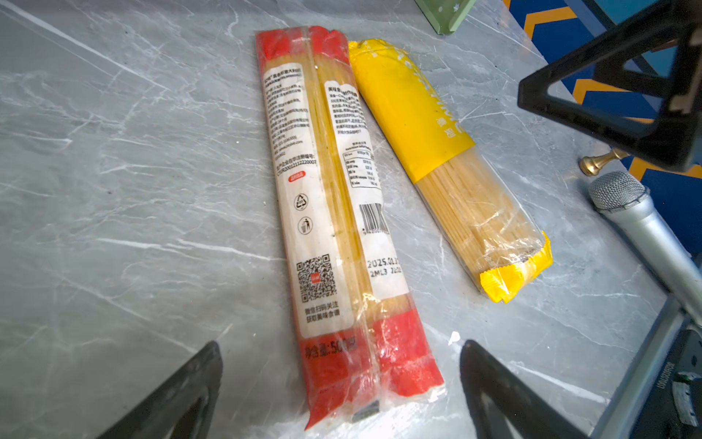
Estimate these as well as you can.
Is `depth(the red-ended spaghetti packet at pixel (330, 282)) - depth(the silver microphone)` positive or negative? Answer: negative
Moving a pointer leftward across the image, is the silver microphone reached after the yellow-ended packet at pixel (501, 246)? Answer: no
Would an on-camera flash light the silver microphone less strongly than the red-ended spaghetti packet at pixel (330, 282)? Answer: yes
Would a small rightward shift of the gripper, as seen by the wrist camera, take it toward or away from the yellow-ended packet at pixel (501, 246)? Answer: toward
If pixels are streamed from the bottom row upward, does the silver microphone arrive before the red-ended spaghetti packet at pixel (330, 282)? Answer: no
If a robot misplaced the red-ended spaghetti packet at pixel (330, 282) onto the silver microphone's location, which direction in the image fixes it, left or right? Answer: left
